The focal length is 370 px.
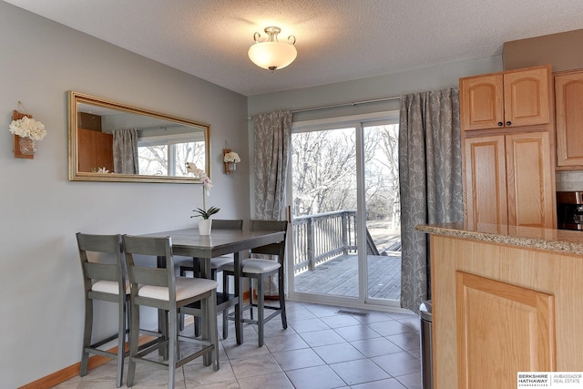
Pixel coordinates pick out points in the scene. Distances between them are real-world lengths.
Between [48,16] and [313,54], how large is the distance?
204cm

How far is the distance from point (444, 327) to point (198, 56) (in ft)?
9.59

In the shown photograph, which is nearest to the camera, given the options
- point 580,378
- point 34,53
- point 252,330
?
point 580,378

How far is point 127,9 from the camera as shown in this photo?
248cm

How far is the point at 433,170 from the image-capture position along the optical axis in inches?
143

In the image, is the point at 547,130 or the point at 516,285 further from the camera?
the point at 547,130

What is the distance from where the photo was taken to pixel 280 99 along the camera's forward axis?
14.9 feet

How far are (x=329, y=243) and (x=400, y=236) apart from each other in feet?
2.88

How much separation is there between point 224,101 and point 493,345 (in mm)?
3692

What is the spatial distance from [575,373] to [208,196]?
3.44 meters

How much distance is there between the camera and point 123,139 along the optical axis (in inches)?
121

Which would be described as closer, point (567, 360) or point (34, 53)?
point (567, 360)

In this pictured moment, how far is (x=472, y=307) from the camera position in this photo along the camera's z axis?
1.61m

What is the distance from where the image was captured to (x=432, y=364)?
82.0 inches

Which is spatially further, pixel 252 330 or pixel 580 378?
pixel 252 330

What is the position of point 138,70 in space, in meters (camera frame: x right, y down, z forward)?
(-1.35, -1.10, 3.27)

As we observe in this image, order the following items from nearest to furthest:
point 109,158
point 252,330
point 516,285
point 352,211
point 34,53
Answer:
point 516,285
point 34,53
point 109,158
point 252,330
point 352,211

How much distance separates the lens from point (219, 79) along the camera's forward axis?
13.3 feet

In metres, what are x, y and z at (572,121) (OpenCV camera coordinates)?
(2.19, -0.57, 2.87)

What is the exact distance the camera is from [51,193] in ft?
8.45

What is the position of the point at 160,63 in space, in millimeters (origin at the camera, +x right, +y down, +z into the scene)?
(-1236, -1241, 3490)

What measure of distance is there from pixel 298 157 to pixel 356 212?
100 cm

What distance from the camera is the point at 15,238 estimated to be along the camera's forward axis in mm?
2373
